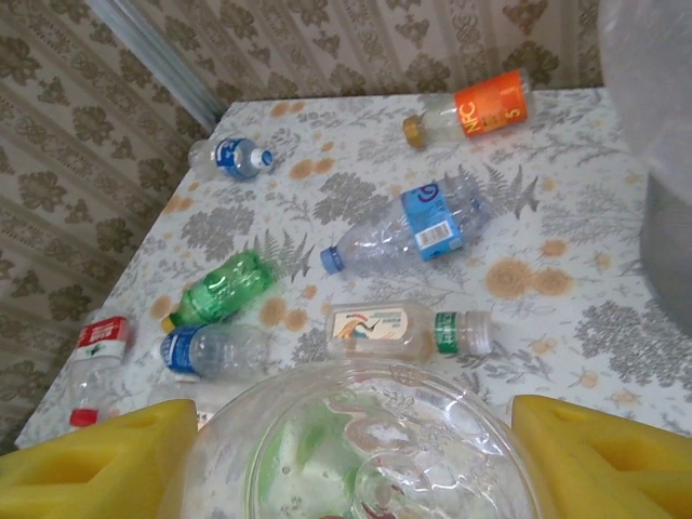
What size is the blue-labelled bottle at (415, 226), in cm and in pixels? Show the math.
True size ≈ 19.5 cm
Opposite edges: (323, 264), (483, 199)
Size in the image = sqrt((483 - 323)^2 + (264 - 199)^2) = 173 px
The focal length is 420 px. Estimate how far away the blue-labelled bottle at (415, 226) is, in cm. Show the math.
Distance from the camera = focal length * true size / size in the image = 420 * 19.5 / 173 = 47.3 cm
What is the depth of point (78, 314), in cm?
74.9
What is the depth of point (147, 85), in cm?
79.3
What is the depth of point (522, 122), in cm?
52.5
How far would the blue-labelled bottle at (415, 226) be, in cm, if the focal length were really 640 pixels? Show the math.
Distance from the camera = focal length * true size / size in the image = 640 * 19.5 / 173 = 72.1 cm
